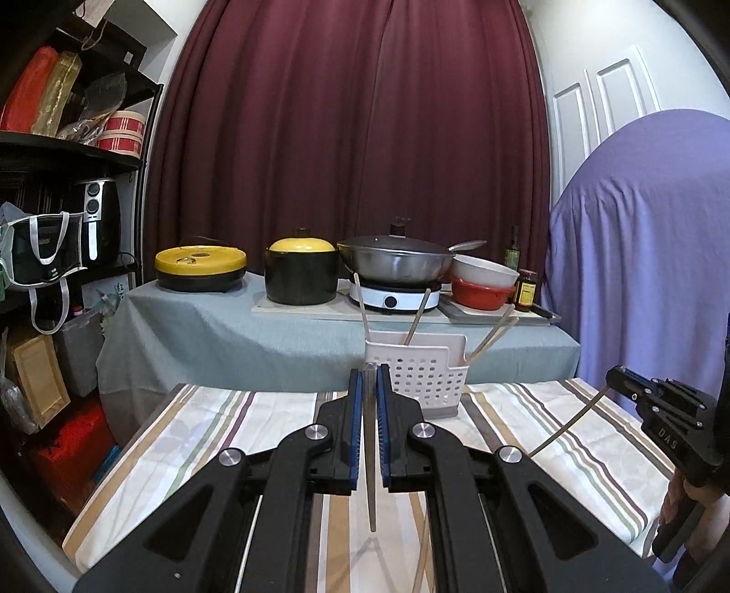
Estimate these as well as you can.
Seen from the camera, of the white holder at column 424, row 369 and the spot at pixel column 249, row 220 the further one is the spot at pixel column 249, row 220.
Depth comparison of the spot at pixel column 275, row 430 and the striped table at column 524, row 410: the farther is the striped table at column 524, row 410.
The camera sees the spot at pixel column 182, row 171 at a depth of 89.0 cm.
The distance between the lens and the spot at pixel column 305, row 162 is 98.5 cm.
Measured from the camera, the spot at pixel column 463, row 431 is 44.0 cm away.
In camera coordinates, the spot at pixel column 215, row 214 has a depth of 100.2 cm.
